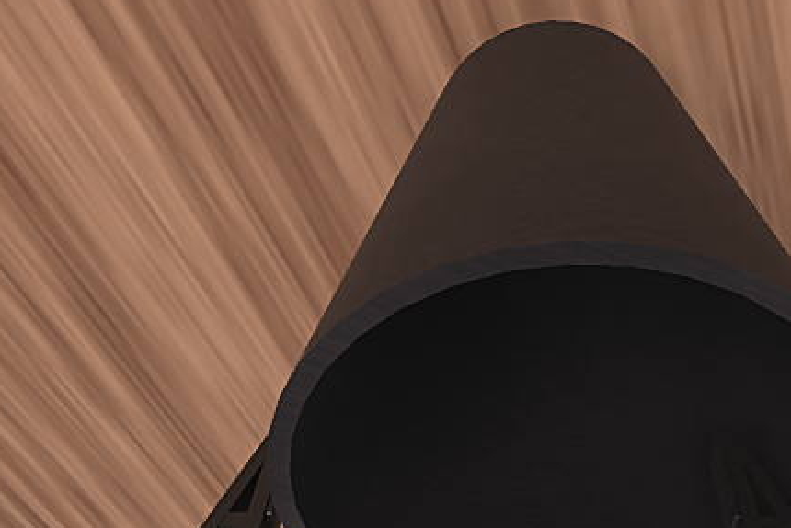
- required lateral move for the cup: Right.
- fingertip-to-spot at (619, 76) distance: 6.8 cm.
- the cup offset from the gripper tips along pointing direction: 4.0 cm.
